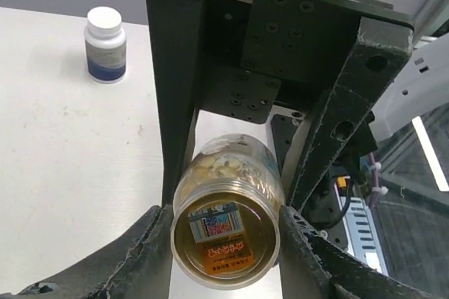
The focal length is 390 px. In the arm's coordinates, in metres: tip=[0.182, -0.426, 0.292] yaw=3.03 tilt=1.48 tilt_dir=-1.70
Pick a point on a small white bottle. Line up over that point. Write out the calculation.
Small white bottle: pixel (107, 44)
Going straight down, the gripper lands at: (226, 216)
Gap right in the image ≈ -0.111 m
Gap up in the image ≈ 0.317 m
Image right, in the arm's axes = (cos(yaw), sin(yaw)) = (cos(3.03), sin(3.03)) = (-0.994, 0.111)
Image up, in the arm's axes = (-sin(yaw), cos(yaw)) = (-0.111, -0.994)
Move = gap right * image right + gap up * image up = -0.111 * (-0.994, 0.111) + 0.317 * (-0.111, -0.994) = (0.075, -0.327) m
Target = tip + move = (0.182, -0.426) + (0.075, -0.327) = (0.257, -0.753) m
Distance to move = sqrt(0.075^2 + (-0.327)^2) = 0.335 m
Lined up to begin with (within 0.02 m)? 0.335 >= 0.02, so no
